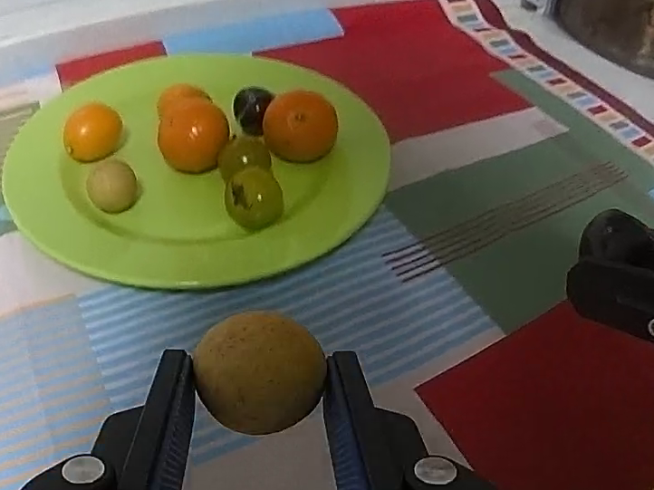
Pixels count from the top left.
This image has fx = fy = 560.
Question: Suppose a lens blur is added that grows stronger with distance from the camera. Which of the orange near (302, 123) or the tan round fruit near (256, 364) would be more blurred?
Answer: the orange

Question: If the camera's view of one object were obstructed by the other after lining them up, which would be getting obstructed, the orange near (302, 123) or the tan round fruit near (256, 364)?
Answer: the orange

